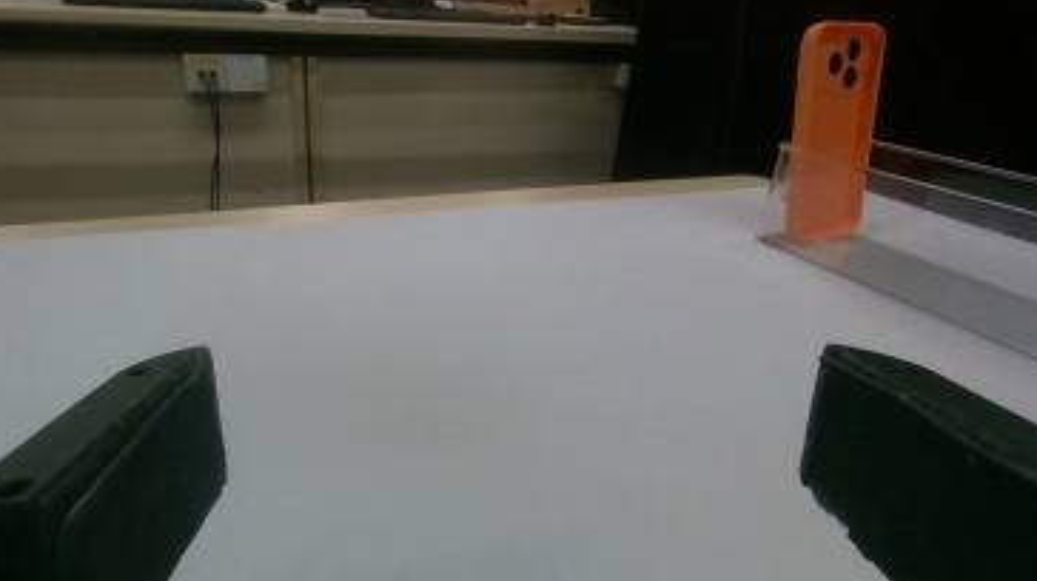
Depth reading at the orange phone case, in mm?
440
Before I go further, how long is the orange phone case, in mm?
149
